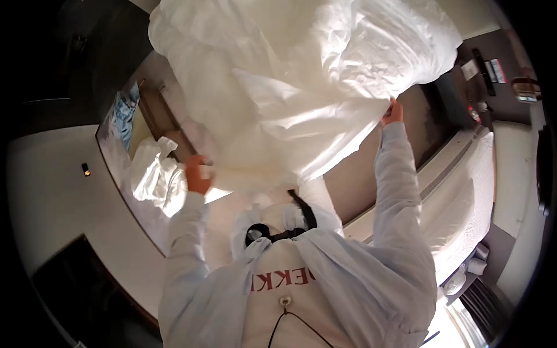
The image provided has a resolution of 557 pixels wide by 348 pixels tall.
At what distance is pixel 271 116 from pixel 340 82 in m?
0.345

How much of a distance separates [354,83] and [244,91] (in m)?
0.448

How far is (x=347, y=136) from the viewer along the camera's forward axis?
0.478m

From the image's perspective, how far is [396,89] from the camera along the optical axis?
0.655 metres

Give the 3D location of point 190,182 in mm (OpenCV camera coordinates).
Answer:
(-253, 33, 463)

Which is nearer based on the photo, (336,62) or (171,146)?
(336,62)

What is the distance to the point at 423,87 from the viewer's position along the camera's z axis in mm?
1175

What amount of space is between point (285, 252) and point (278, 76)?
484 mm

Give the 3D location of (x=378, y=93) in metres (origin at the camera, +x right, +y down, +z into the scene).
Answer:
(0.433, -0.341, 0.640)

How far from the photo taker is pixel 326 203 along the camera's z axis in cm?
65.3

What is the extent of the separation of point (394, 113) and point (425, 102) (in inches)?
54.17

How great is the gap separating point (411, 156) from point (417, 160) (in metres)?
1.243

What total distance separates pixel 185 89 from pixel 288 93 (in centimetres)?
53.8

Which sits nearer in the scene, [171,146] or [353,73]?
[353,73]

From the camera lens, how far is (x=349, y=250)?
0.788ft

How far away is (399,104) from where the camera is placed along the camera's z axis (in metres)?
0.402

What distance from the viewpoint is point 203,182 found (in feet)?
1.566

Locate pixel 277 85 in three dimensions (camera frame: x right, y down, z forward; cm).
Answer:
(-0.5, -24.3, 46.5)

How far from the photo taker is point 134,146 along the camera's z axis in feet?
3.135

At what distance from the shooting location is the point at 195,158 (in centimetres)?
52.3
